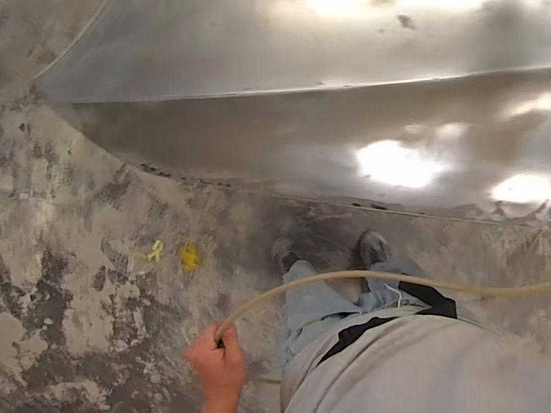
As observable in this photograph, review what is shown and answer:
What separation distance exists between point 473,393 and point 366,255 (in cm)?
113.4

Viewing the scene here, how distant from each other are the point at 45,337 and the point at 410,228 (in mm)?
1515

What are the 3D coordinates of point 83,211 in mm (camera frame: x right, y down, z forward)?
(-781, 19, 1501)

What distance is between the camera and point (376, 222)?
1426mm

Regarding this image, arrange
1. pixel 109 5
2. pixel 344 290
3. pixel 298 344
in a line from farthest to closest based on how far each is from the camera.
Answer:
pixel 344 290
pixel 298 344
pixel 109 5

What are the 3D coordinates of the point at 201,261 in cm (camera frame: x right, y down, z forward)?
(-29.6, 22.3, 148.7)

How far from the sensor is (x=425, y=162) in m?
0.491

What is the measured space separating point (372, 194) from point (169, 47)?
0.334 metres

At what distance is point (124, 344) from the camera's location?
1470 millimetres

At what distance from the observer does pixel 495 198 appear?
49.6 centimetres

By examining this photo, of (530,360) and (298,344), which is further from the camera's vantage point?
(530,360)

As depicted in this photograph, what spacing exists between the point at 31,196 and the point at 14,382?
0.746 m

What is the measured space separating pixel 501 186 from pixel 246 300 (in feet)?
3.800

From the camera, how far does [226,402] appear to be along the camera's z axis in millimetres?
504

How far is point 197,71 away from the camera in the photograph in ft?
1.600

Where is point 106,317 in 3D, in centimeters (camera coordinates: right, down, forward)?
(-67.4, 44.3, 147.4)

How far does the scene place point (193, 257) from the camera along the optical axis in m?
1.492

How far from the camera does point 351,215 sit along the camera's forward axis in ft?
4.655

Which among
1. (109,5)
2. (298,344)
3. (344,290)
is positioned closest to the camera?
(109,5)

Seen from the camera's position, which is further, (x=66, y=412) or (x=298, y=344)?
(x=66, y=412)

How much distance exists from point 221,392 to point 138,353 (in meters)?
1.124

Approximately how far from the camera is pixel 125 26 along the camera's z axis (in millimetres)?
478

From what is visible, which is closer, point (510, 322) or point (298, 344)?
point (298, 344)
